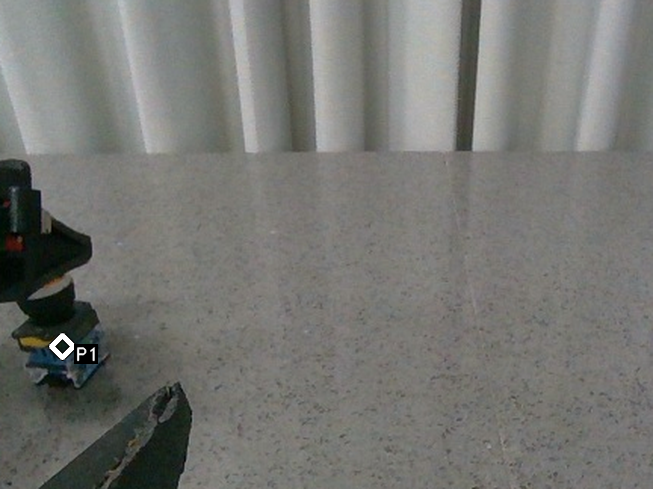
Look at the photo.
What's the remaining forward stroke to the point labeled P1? 18.5 cm
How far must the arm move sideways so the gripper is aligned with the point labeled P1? 17.4 cm left
